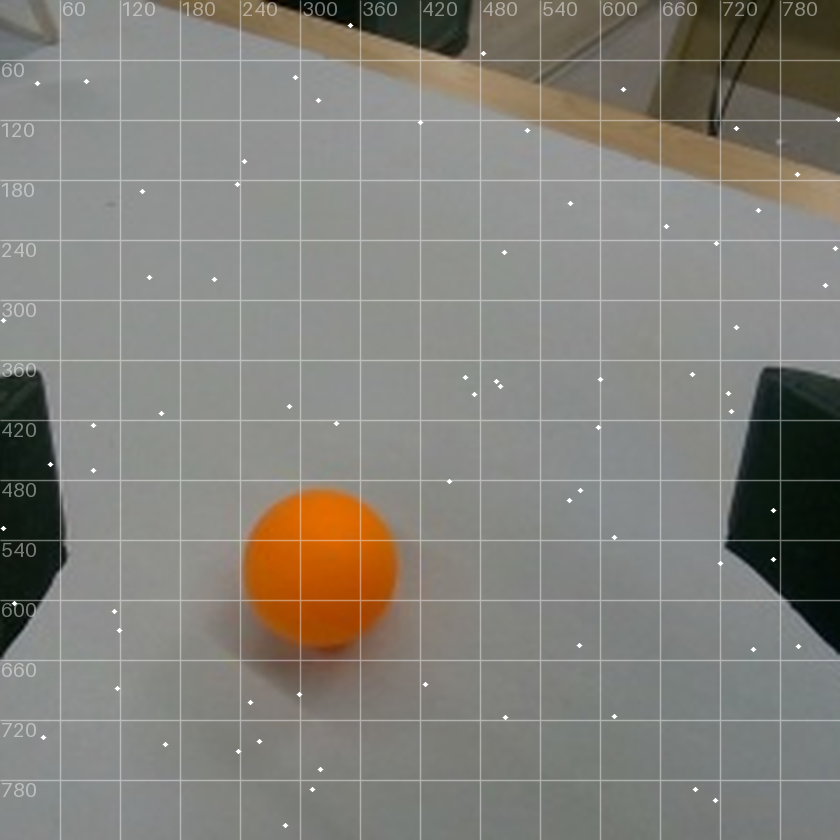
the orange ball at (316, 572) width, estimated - 3.8 cm
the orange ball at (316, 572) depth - 18.3 cm
